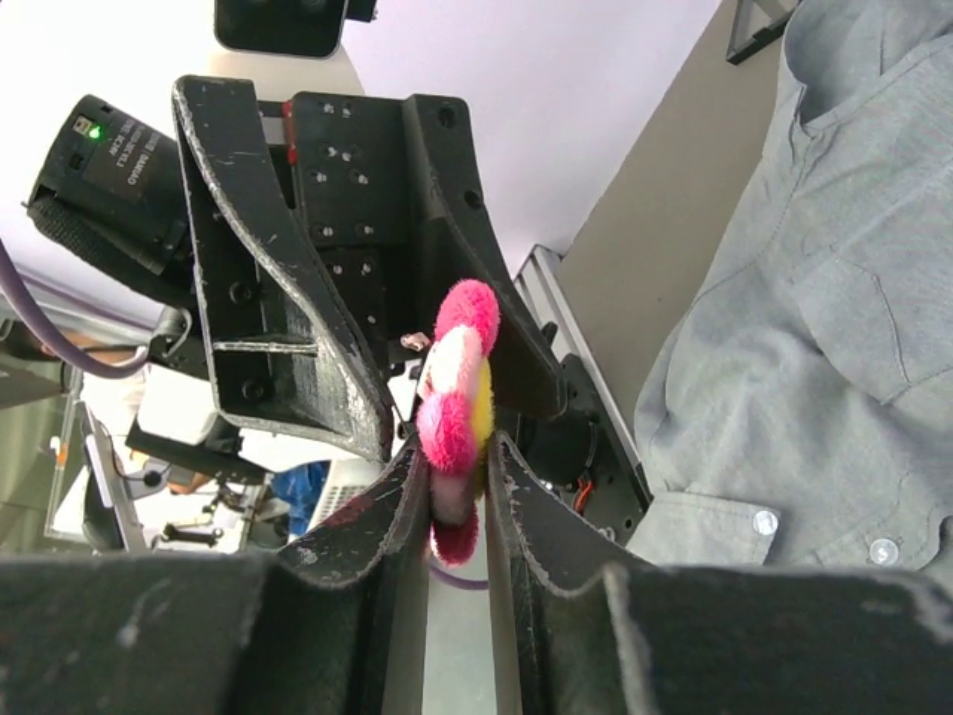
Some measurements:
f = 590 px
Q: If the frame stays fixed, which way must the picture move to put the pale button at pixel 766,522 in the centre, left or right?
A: left
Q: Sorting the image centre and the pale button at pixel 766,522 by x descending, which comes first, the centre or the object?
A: the object
